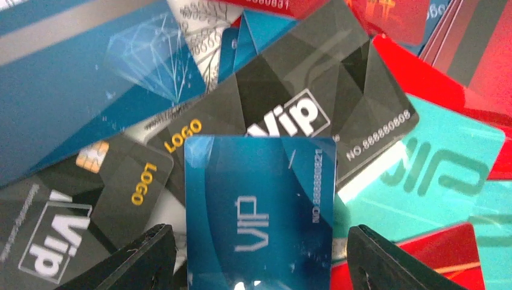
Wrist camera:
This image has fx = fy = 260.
Should the red VIP card @ (445, 250) go left or right if it is to be horizontally centred in this photo? left
Comparing the blue card @ (260, 179) with the teal VIP card @ (413, 194), which one lies farther from the fingertips of the gripper? the teal VIP card
Is the blue card @ (260, 179) located up or down from the red VIP card @ (445, 250), as seen in the picture? up
